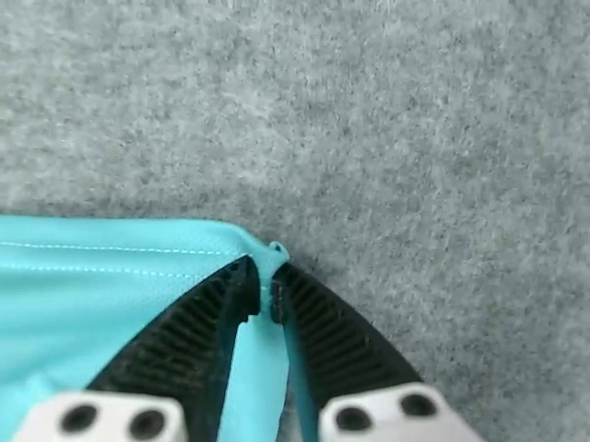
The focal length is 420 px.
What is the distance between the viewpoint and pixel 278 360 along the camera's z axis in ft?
0.450

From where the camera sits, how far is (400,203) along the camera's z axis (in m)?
0.143

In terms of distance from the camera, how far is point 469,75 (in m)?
0.139

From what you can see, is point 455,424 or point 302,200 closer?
point 455,424

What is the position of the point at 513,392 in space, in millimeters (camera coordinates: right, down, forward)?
(82, 65, 154)

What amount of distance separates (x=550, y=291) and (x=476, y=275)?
28 mm

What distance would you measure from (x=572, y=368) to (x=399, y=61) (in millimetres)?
128

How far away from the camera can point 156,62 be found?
0.134 meters

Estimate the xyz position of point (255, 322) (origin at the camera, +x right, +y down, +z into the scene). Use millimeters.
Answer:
(-11, 35, 136)

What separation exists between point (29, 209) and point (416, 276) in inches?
5.18

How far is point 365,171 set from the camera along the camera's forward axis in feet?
0.463

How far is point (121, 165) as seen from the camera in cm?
13.7

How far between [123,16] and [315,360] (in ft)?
0.388

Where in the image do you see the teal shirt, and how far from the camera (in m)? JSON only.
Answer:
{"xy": [102, 286], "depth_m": 0.134}

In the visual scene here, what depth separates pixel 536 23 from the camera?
138 millimetres

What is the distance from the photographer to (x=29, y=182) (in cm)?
13.7

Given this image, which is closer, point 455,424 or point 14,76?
point 455,424
